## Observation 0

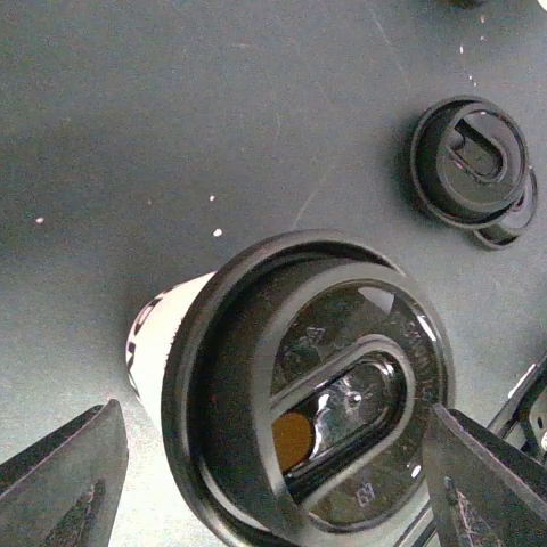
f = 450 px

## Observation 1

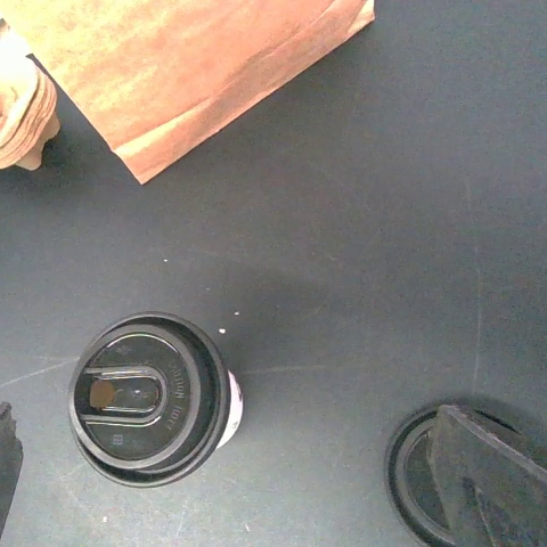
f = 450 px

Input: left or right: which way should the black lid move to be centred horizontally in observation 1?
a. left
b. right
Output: b
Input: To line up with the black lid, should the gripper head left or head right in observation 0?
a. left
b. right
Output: b
